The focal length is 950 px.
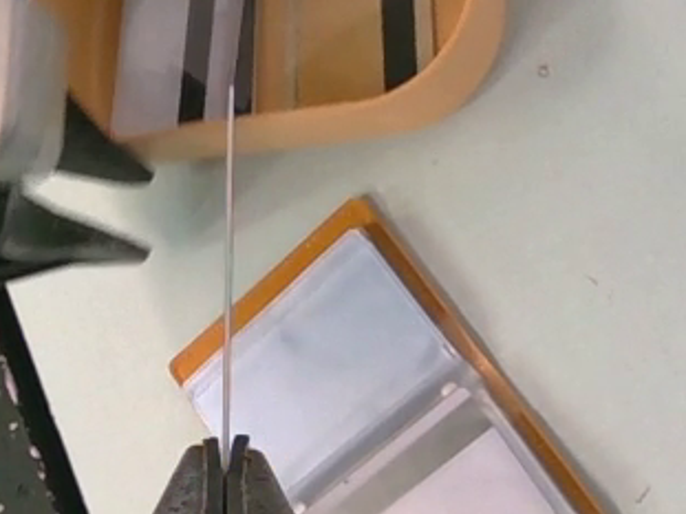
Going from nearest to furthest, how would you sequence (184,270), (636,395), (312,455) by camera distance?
(636,395) → (312,455) → (184,270)

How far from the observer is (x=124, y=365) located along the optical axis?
1.305 ft

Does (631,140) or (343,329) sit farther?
(343,329)

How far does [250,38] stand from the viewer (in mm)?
382

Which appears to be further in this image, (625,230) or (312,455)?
(312,455)

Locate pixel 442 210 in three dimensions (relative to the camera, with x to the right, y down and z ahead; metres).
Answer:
(0.034, -0.016, 0.348)

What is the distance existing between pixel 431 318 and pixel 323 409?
0.167 feet

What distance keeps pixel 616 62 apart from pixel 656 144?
31 mm

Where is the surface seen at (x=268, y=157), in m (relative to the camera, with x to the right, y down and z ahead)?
(-0.031, -0.039, 0.383)

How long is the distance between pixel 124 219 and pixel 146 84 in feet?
0.19

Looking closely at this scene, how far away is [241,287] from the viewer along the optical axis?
0.38 m

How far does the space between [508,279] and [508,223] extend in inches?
0.75

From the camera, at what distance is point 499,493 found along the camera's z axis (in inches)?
12.21

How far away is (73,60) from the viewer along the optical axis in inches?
15.21

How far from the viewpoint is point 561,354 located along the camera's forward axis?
32.2 centimetres

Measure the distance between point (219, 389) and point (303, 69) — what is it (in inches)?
5.02

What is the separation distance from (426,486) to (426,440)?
0.051ft

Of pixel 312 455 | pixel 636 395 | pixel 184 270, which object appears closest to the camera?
pixel 636 395

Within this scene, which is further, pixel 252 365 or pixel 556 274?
pixel 252 365

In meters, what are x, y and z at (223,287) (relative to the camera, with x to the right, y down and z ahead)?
(-0.048, 0.013, 0.378)

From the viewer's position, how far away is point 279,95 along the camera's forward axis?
376 mm

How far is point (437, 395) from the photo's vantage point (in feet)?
1.07

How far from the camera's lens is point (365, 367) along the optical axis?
1.114 feet
